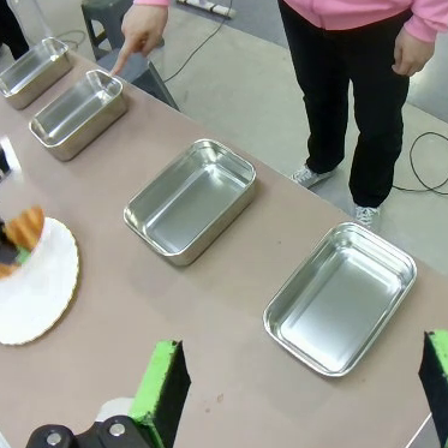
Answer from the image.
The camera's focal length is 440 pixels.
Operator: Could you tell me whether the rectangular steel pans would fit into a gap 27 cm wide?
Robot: Yes.
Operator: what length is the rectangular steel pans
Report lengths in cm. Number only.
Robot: 19.0
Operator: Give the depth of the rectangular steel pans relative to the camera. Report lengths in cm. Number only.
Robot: 57.4
